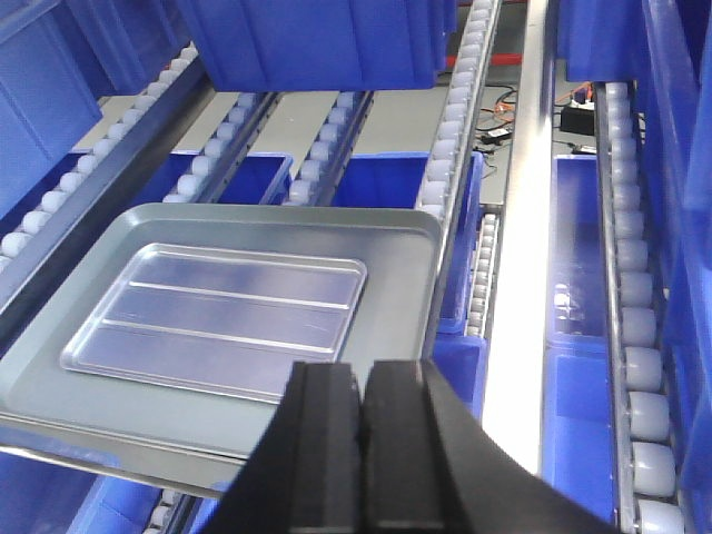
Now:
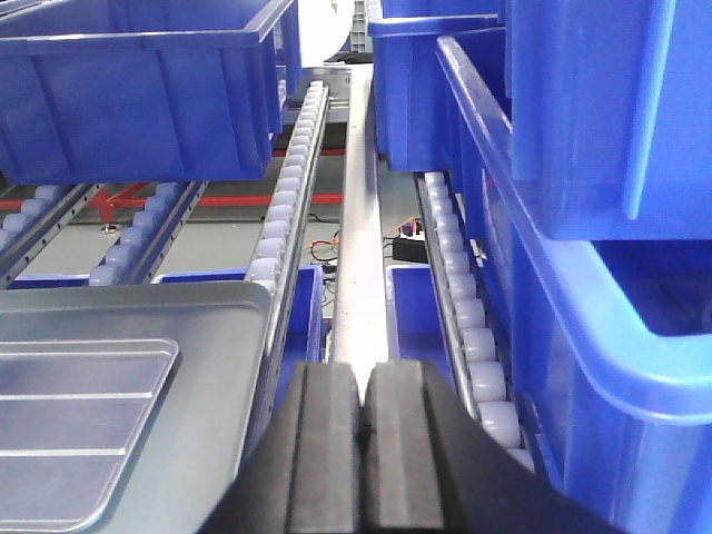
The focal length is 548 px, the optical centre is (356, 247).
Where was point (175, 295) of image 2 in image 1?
[361, 218]
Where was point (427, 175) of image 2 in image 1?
[609, 85]
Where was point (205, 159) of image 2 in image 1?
[381, 68]
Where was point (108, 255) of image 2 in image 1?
[302, 169]
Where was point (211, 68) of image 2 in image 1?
out of view
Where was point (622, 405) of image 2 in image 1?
out of view
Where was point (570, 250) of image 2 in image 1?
out of view
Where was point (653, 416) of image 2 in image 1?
out of view
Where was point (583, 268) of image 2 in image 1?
out of view
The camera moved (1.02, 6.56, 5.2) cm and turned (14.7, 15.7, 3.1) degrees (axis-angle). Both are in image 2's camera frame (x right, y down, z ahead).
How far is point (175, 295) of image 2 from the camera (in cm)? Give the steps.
Same point in image 1: (361, 218)
Lens distortion: small
Corrected for the turn = (361, 218) rotated by (-14.7, -15.7, -3.1) degrees = (207, 367)
Disparity in y = 367 - 295 = 72 px
Pixels from centre = 367 - 247 = 120 px
Depth = (focal length * move down - pixels from centre * move ahead) / disparity = (548 * 6.56 - 120 * 5.2) / 72 = (3594.88 - 624) / 72 = 2970.88 / 72 = 41.3 cm
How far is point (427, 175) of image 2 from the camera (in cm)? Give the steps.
Same point in image 1: (609, 85)
Lens distortion: small
Corrected for the turn = (609, 85) rotated by (-14.7, -15.7, -3.1) degrees = (432, 229)
Disparity in y = 229 - 175 = 54 px
Pixels from centre = 229 - 247 = -18 px
Depth = (focal length * move down - pixels from centre * move ahead) / disparity = (548 * 6.56 - (-18) * 5.2) / 54 = (3594.88 - (-93.6)) / 54 = 3688.48 / 54 = 68.3 cm
